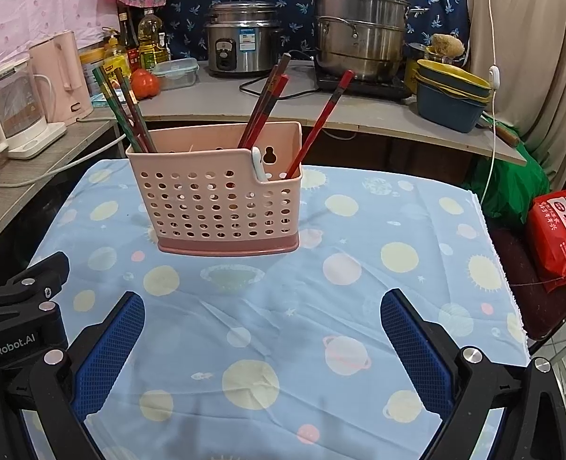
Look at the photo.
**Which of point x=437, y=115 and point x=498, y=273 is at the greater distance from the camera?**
Point x=437, y=115

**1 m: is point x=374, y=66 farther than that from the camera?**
No

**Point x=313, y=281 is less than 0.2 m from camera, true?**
No

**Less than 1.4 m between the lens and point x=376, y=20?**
Yes

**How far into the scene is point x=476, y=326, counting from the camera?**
Approx. 0.278 m

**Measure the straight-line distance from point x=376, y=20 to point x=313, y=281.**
Approx. 0.689 m

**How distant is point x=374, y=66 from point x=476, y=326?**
Approx. 0.707 m

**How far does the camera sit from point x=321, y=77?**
Approx. 0.748 m

